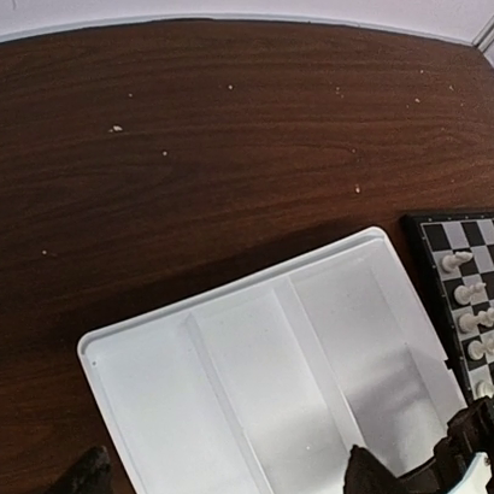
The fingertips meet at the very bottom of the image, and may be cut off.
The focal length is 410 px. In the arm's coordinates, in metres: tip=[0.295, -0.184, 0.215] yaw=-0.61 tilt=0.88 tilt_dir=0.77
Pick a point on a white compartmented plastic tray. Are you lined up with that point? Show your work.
White compartmented plastic tray: at (236, 393)
Where the gripper would land if lowered vertically: (168, 448)
Offset right in the picture ≈ 0.051 m
Offset up in the picture ≈ 0.043 m
Picture right, in the arm's axes = (cos(yaw), sin(yaw)) = (cos(-0.61), sin(-0.61)) = (0.820, -0.573)
Picture up, in the arm's axes = (-sin(yaw), cos(yaw)) = (0.573, 0.820)
Move = offset right × picture right + offset up × picture up = 0.051 × (0.820, -0.573) + 0.043 × (0.573, 0.820) = (0.066, 0.006) m
Goal = tip + move = (0.295, -0.184) + (0.066, 0.006) = (0.361, -0.178) m
Length of the move = √(0.066² + 0.006²) = 0.066 m
Lined up (within 0.02 m)? 0.066 ≥ 0.02, so no
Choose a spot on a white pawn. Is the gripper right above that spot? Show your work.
White pawn: at (451, 260)
Where the gripper would land if lowered vertically: (168, 448)
Offset right in the picture ≈ 0.272 m
Offset up in the picture ≈ 0.167 m
Picture right, in the arm's axes = (cos(yaw), sin(yaw)) = (cos(-0.61), sin(-0.61)) = (0.820, -0.573)
Picture up, in the arm's axes = (-sin(yaw), cos(yaw)) = (0.573, 0.820)
Move = offset right × picture right + offset up × picture up = 0.272 × (0.820, -0.573) + 0.167 × (0.573, 0.820) = (0.319, -0.019) m
Goal = tip + move = (0.295, -0.184) + (0.319, -0.019) = (0.614, -0.203) m
Length of the move = √(0.319² + (-0.019)²) = 0.320 m
Lined up (within 0.02 m)? 0.320 ≥ 0.02, so no
